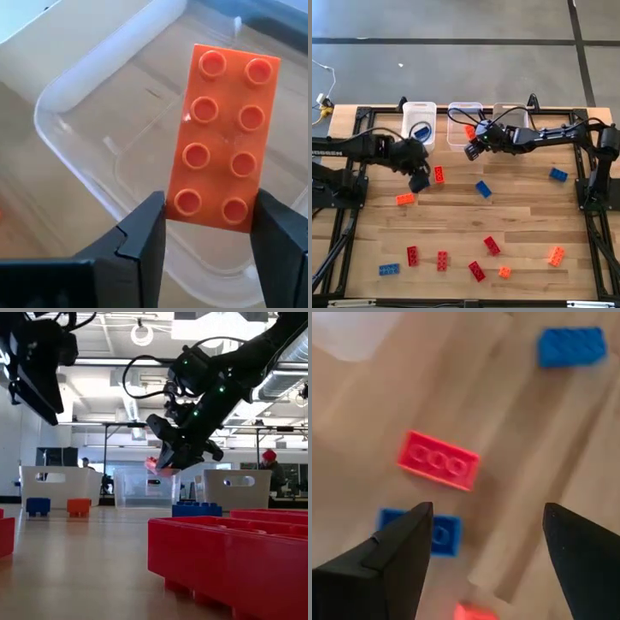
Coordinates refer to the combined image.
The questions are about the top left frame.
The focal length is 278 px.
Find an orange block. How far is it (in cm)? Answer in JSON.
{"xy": [225, 174], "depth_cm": 9.9}
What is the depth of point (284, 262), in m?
0.070
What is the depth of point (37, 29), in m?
0.177
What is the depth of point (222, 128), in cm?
9.9
